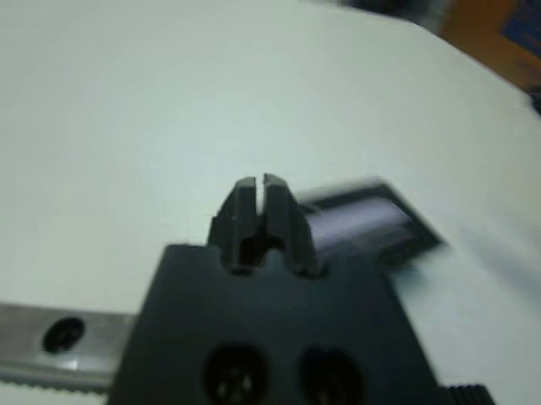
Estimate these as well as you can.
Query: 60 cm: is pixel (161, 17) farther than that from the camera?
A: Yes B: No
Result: B
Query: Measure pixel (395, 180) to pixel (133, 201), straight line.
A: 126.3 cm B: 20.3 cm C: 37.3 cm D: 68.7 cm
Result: B
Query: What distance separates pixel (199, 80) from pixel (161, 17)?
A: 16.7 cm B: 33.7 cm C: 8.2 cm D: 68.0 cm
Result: A
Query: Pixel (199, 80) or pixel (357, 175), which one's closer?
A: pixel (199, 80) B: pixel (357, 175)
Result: B
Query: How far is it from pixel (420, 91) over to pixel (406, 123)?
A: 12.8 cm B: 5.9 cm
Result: A
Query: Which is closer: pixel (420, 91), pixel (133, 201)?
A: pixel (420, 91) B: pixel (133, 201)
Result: B
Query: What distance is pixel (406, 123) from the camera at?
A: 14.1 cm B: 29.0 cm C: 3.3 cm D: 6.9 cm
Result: B
